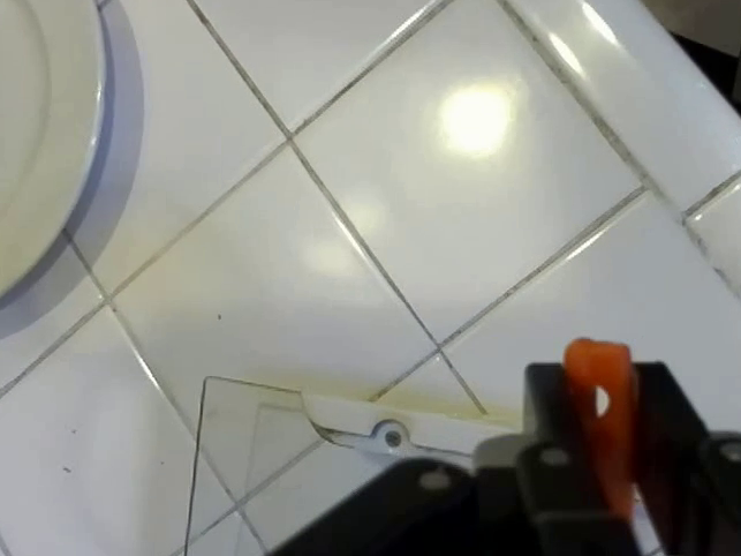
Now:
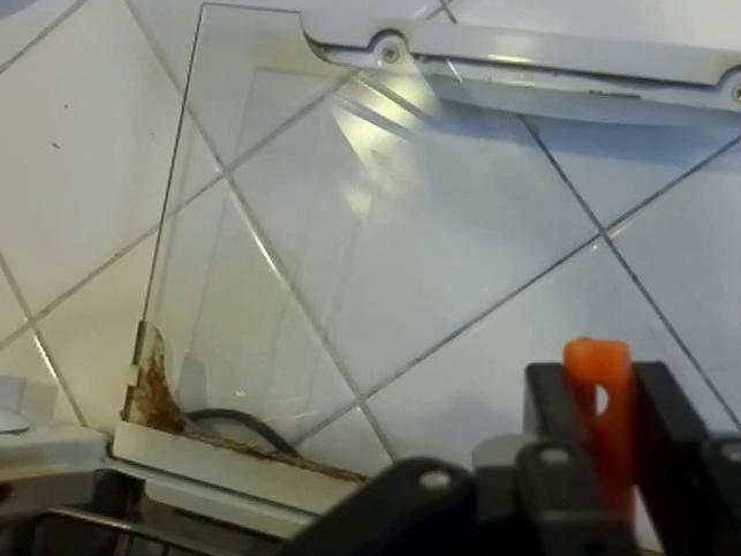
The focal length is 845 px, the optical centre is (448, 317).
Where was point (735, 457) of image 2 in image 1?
on the gripper
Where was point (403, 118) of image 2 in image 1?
hidden
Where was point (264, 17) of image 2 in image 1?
[263, 350]
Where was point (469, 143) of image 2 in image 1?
hidden
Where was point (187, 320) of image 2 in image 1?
out of view
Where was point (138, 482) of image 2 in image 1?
out of view
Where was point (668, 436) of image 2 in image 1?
on the gripper
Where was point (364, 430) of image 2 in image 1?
out of view
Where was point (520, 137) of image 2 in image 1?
hidden
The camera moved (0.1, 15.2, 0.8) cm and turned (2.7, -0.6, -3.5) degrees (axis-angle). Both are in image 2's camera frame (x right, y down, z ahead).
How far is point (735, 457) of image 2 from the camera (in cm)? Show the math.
Match in image 1: it moves with the camera, so can't triangulate
Estimated depth ≈ 12.7 cm
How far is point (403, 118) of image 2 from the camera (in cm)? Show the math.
Match in image 1: hidden, so can't triangulate
Estimated depth ≈ 33.3 cm
